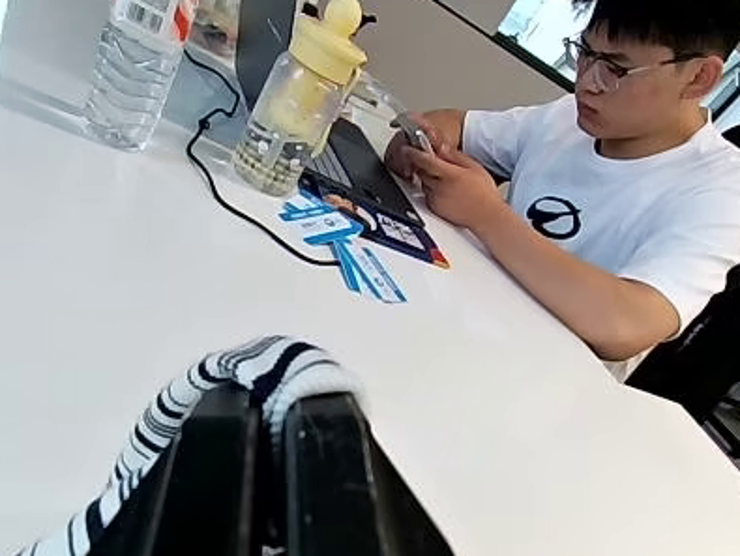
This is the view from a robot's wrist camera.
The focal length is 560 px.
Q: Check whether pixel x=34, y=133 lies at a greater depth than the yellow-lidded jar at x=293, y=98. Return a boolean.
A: false
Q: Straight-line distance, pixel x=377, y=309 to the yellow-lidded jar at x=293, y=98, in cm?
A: ~22.3 cm
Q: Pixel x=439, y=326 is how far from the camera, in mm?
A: Maybe 585 mm.
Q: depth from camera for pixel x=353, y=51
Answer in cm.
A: Pixel x=353, y=51 sits about 58.0 cm away.
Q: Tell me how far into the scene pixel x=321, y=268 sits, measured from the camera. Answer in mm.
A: The depth is 542 mm.
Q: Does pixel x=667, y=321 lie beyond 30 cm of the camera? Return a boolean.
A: true
